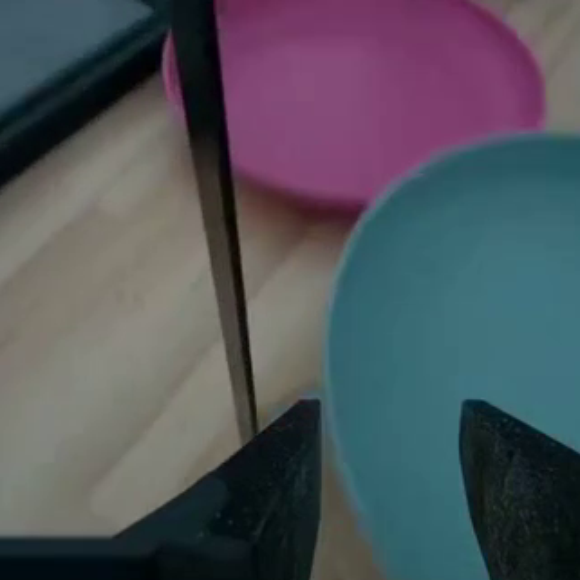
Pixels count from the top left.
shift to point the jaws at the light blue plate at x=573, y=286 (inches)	3 right and 0 up
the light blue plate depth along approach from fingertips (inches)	4
